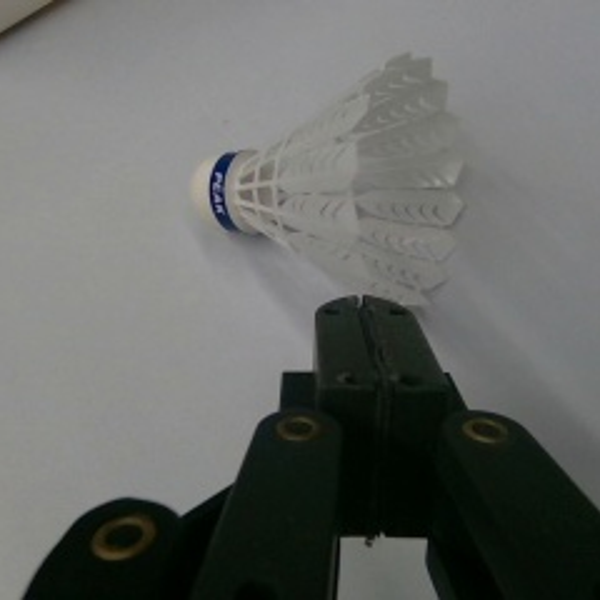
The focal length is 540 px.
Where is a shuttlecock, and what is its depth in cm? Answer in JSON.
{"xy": [338, 203], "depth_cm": 12.0}
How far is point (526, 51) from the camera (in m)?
0.187
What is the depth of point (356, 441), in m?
0.079
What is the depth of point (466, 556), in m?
0.064
